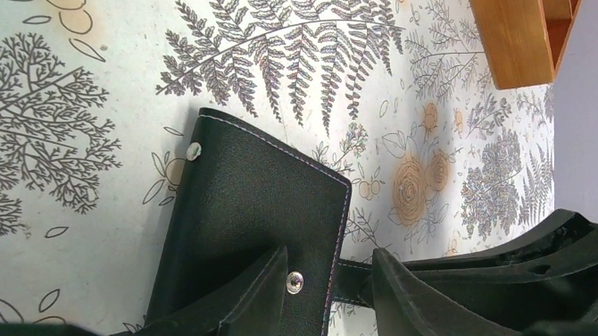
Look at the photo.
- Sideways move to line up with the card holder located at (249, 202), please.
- 1.2 inches to the left
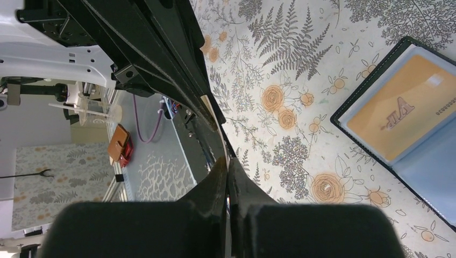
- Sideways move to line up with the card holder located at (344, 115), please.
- 4.8 inches to the right
